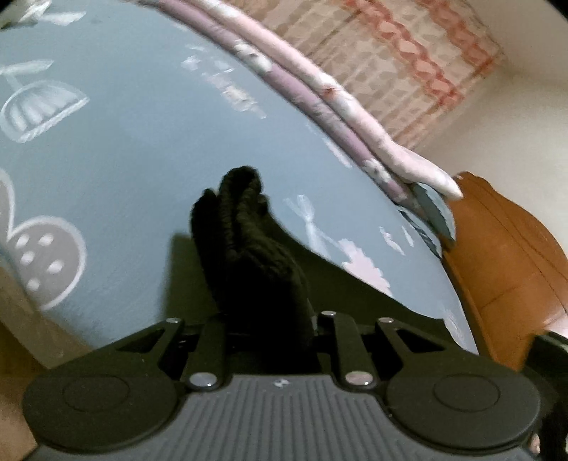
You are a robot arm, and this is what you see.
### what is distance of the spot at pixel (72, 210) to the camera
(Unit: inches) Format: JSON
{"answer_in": 5.3}

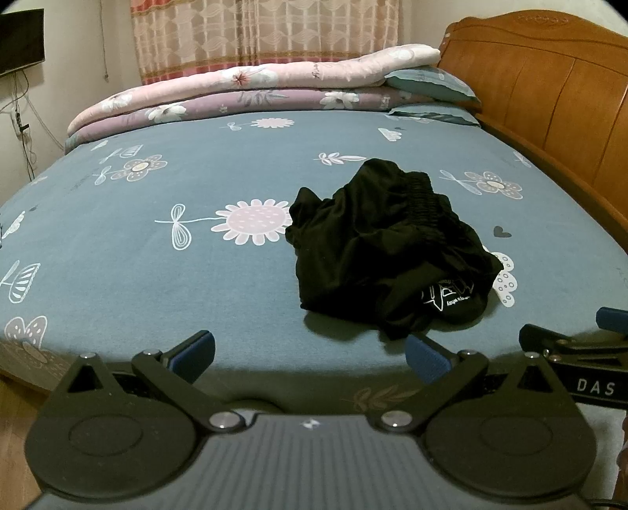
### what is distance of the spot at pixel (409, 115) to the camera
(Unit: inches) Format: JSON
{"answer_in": 41.7}

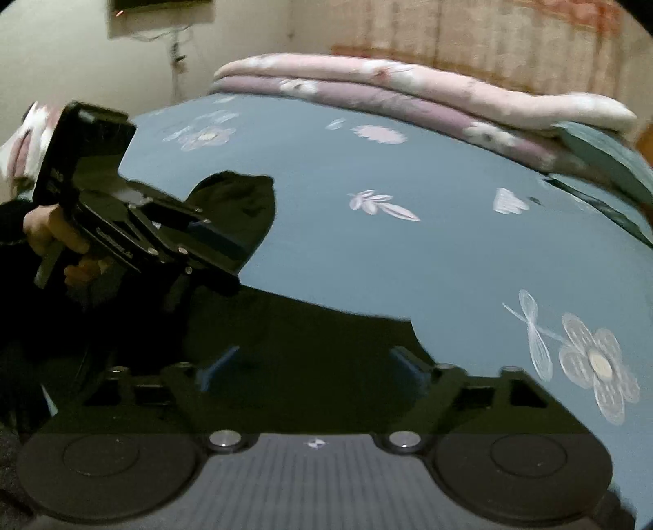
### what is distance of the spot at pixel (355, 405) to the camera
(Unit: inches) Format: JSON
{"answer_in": 9.0}

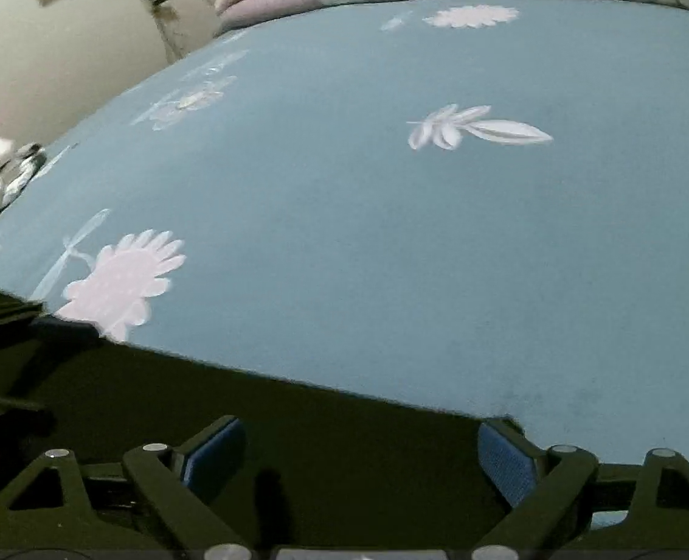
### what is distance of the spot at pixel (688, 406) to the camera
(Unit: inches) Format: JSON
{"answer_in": 5.1}

